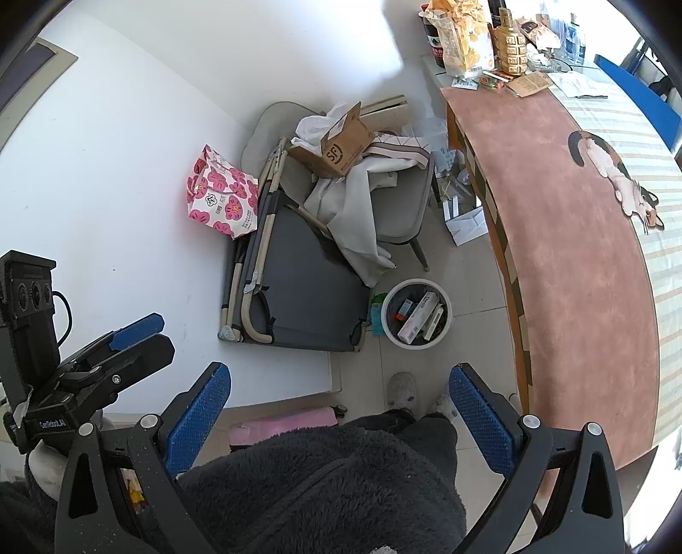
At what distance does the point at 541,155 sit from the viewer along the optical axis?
36.2 cm

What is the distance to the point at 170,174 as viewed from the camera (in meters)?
0.535

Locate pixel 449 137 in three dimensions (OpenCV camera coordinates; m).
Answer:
(0.321, -0.438, 0.627)

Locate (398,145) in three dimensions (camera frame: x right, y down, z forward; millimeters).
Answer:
(190, -451, 732)

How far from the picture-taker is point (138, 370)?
10.2 cm

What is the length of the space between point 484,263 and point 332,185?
0.725 m

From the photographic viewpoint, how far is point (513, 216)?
37.9 cm

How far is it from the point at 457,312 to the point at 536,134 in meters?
0.793

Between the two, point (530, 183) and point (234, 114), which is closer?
point (530, 183)

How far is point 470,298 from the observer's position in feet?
3.342

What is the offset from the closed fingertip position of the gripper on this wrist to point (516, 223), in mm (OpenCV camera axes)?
(310, -151, 245)

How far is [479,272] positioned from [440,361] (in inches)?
16.32

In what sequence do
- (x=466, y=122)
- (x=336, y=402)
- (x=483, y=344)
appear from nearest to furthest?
(x=466, y=122)
(x=483, y=344)
(x=336, y=402)

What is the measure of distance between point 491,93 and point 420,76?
13.50 inches

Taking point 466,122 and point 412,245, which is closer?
point 466,122

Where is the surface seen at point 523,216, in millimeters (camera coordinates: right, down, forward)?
(326, -127, 369)

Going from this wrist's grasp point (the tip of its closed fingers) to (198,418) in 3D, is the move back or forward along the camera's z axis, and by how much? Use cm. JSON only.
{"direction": "back", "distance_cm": 5.3}

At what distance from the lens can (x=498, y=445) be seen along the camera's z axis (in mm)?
62

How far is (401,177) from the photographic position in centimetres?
81.0

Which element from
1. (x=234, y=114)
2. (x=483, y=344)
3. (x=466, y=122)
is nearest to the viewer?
(x=466, y=122)

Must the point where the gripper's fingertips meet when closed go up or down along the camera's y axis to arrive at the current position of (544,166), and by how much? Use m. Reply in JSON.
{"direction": "up", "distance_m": 0.276}

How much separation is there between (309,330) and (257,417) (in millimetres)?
395

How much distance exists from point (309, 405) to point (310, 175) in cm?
94.5

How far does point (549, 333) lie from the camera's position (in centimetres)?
31.7

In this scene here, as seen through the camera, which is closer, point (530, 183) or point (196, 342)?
point (530, 183)

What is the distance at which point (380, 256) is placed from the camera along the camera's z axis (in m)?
0.912

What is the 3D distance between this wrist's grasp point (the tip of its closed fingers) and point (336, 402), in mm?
1151
